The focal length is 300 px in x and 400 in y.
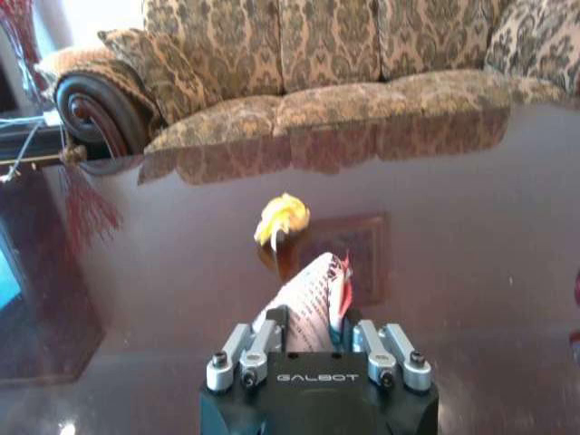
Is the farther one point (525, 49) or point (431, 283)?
point (525, 49)

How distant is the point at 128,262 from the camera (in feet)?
1.300

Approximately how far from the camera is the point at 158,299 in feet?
1.088

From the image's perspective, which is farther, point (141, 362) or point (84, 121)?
point (84, 121)

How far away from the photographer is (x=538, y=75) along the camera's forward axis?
3.892 ft

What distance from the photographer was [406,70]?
1.576 meters

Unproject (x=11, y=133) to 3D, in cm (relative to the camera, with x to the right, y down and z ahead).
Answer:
(-125.5, -29.3, 130.7)

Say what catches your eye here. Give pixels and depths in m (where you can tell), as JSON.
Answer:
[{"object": "yellow scrap", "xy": [282, 218], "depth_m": 0.360}, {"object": "striped wrapper", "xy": [308, 304]}]

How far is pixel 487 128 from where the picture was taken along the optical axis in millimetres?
651

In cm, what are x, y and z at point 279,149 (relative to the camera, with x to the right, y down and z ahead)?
(-3.1, -12.7, 68.8)

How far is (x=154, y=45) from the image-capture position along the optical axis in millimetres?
1314

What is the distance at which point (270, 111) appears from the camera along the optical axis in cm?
132.2

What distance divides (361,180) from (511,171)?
23.8cm

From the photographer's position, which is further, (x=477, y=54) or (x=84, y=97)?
(x=477, y=54)

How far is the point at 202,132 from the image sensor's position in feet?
3.863

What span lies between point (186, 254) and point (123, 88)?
105.2 cm

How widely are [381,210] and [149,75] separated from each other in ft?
4.000

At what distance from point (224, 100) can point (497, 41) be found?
143.4cm
